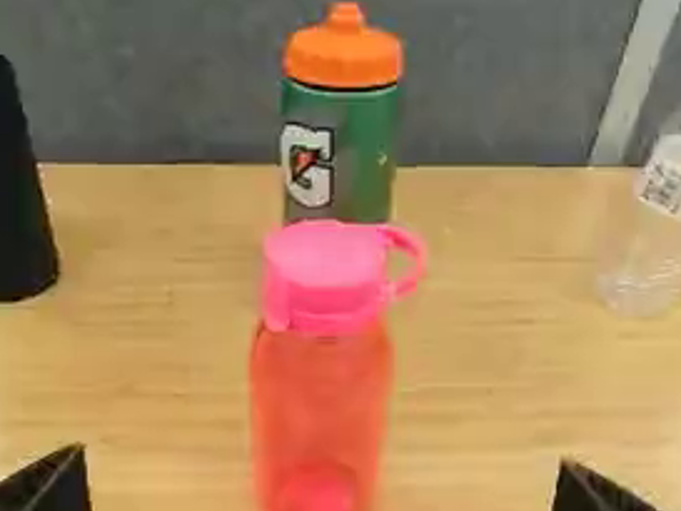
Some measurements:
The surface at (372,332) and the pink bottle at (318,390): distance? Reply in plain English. roughly 3 cm
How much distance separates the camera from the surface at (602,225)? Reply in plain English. Close to 61 cm.
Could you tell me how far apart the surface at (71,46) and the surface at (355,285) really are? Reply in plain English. It comes to 55 cm.
